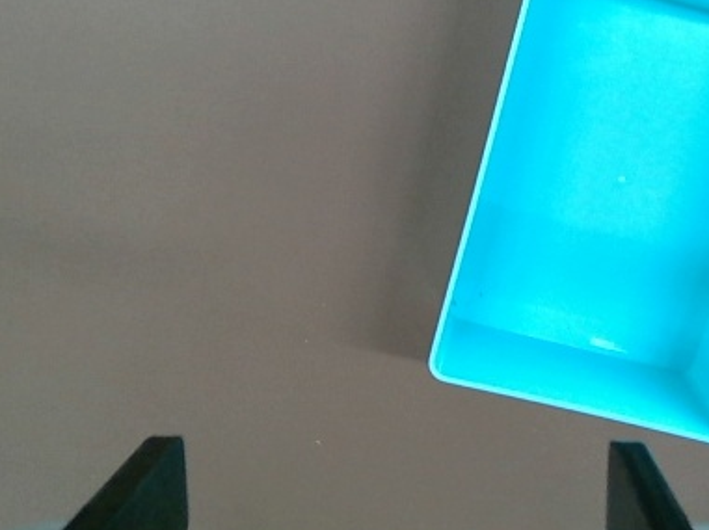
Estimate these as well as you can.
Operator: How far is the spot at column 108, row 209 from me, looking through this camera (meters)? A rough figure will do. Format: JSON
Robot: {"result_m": 0.63}
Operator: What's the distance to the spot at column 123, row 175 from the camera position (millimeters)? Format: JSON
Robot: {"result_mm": 622}
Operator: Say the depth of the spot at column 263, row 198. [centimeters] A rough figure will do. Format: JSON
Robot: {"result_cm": 61}
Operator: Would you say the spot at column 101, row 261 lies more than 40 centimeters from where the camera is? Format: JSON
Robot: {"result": true}
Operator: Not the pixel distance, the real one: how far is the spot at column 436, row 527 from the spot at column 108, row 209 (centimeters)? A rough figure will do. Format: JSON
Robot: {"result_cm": 41}
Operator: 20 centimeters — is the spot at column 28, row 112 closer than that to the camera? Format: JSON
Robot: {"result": false}
